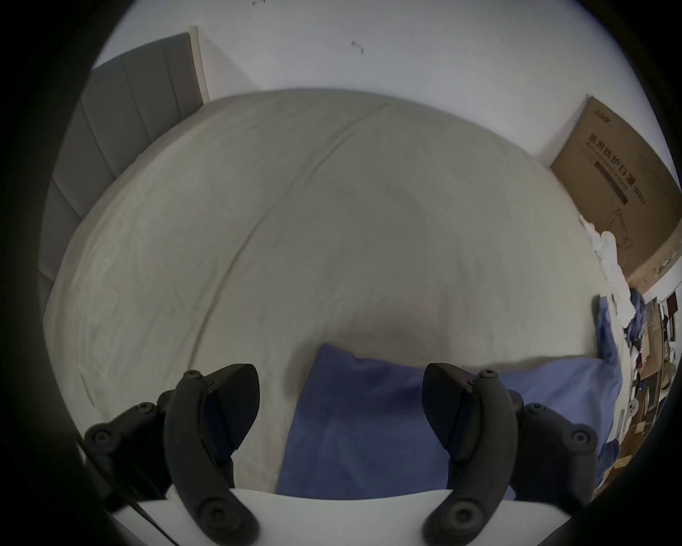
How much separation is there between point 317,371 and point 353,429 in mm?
45

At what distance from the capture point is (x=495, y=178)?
0.884 ft

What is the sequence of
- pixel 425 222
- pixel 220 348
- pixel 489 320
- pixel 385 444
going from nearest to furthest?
pixel 385 444 < pixel 220 348 < pixel 489 320 < pixel 425 222

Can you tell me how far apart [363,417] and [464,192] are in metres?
0.280

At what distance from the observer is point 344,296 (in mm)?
145

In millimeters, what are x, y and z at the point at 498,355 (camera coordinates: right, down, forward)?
(132, 69, 127)

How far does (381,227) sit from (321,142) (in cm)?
18.0

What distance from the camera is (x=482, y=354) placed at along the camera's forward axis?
128 millimetres

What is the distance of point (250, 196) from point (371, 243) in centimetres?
13.6

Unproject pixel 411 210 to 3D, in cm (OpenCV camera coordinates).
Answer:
(7.2, -6.5, 19.4)

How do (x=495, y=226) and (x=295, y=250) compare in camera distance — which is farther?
(x=495, y=226)

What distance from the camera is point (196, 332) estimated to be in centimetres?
12.2

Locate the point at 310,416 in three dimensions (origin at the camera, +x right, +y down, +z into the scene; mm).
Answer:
(-19, 89, 104)

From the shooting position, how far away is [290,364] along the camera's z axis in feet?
0.392

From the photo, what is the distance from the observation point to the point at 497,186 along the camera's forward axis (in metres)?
0.255

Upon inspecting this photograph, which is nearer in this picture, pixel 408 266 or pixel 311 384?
pixel 311 384

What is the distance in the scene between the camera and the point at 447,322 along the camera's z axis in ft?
0.459

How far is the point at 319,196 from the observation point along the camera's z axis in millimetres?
194

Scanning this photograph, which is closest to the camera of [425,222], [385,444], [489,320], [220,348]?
[385,444]

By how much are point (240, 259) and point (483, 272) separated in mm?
223

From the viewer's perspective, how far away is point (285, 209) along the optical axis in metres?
0.183

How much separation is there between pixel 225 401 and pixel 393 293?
127mm

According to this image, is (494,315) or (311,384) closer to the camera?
(311,384)
